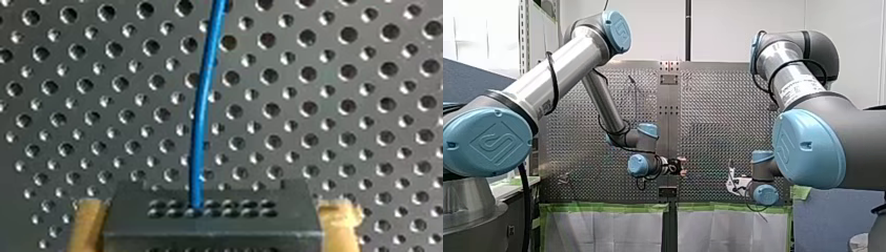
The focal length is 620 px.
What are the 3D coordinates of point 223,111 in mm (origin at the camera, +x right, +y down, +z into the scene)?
(1, -8, 339)

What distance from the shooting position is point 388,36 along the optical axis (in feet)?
1.03

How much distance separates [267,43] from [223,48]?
2.3 centimetres

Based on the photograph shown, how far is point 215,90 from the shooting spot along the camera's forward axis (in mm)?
334

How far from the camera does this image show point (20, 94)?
1.133 feet

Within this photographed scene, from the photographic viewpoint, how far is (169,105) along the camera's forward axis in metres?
0.34

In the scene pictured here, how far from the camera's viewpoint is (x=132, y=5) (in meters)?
0.31

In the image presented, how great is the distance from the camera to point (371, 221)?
36.8cm

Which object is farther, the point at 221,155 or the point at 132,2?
the point at 221,155

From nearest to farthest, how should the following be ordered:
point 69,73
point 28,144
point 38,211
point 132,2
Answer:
point 132,2 → point 69,73 → point 28,144 → point 38,211

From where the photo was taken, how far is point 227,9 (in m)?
0.32

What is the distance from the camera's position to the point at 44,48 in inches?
13.14

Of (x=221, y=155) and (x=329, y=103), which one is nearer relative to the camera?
(x=329, y=103)

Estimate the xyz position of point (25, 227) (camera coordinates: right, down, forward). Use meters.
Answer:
(-0.124, 0.064, 0.393)

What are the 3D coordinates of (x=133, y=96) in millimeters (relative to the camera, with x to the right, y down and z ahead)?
(-48, -16, 339)

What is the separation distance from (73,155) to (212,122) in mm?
86

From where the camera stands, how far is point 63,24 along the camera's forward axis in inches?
12.67

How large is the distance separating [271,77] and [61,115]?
12.1cm

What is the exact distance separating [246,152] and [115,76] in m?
0.08

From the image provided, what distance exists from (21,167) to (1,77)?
2.37 inches

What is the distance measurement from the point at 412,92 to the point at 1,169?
23.9cm

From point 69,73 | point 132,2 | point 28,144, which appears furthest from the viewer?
point 28,144

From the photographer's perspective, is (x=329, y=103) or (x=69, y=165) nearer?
(x=329, y=103)
